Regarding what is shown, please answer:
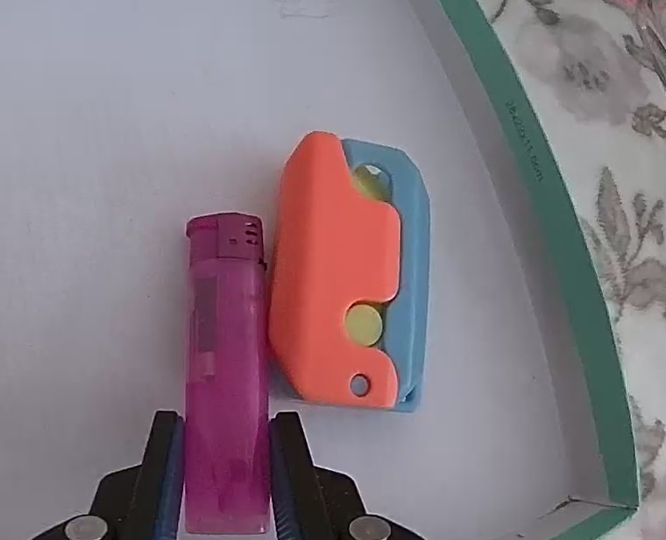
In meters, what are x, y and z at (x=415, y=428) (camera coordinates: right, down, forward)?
(0.025, 0.045, 0.149)

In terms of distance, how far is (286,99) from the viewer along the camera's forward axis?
16.6cm

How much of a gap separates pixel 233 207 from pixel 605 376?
0.12 meters

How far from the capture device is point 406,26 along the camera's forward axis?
18.7 centimetres

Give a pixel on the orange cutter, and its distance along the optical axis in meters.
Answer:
(342,272), 0.131 meters

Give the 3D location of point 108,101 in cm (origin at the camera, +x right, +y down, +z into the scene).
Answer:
(-6.8, -5.4, 15.2)

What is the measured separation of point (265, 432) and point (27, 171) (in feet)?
0.34

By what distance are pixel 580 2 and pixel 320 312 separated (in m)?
0.21

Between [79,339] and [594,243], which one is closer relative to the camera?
[79,339]

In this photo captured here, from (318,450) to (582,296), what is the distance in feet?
0.29

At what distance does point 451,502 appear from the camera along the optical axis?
146 millimetres

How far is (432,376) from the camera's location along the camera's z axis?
154mm

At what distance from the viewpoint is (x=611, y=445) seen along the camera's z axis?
14.2 centimetres

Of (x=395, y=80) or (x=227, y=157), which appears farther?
(x=395, y=80)

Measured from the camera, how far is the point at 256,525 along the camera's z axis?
0.11 metres

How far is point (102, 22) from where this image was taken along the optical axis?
0.523 feet

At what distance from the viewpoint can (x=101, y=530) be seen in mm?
70
